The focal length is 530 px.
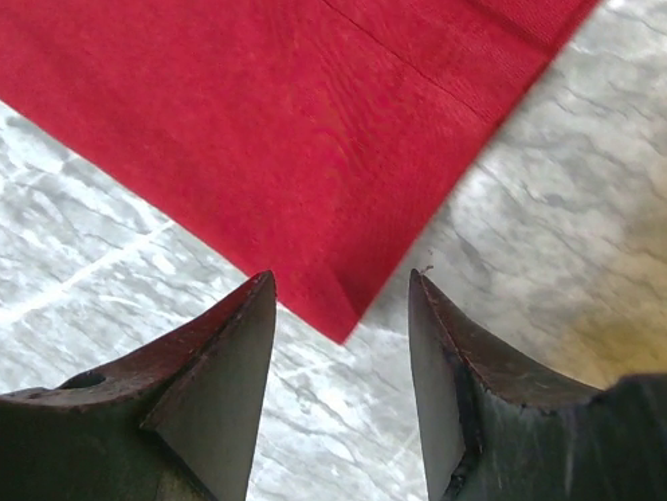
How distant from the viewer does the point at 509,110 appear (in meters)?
0.146

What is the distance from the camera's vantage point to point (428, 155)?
158mm

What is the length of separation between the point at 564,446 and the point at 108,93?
0.601 ft

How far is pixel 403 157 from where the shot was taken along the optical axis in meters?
0.160

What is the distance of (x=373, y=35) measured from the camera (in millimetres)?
146

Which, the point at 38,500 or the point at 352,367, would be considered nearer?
the point at 38,500

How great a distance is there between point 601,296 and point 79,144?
0.624ft

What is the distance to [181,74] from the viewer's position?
171 mm

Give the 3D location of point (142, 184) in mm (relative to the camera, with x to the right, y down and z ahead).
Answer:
(-70, -24, 197)

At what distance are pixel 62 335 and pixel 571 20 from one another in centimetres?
24.0

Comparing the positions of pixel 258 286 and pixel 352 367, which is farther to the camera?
pixel 352 367

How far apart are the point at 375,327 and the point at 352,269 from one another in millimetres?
26

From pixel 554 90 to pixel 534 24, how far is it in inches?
0.75

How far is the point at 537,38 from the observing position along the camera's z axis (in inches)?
5.36

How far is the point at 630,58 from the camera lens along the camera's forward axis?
133mm

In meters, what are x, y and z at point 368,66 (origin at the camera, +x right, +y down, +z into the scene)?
(0.010, -0.054, 0.151)

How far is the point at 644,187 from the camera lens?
146 millimetres

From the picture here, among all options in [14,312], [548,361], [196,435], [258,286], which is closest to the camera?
[196,435]

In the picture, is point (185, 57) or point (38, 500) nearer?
point (38, 500)

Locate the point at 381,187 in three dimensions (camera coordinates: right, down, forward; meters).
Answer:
(0.015, -0.020, 0.167)

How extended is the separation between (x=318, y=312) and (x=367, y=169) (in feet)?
0.192

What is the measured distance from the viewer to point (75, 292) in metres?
0.233

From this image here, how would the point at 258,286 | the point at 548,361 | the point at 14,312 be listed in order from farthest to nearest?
the point at 14,312 > the point at 548,361 > the point at 258,286
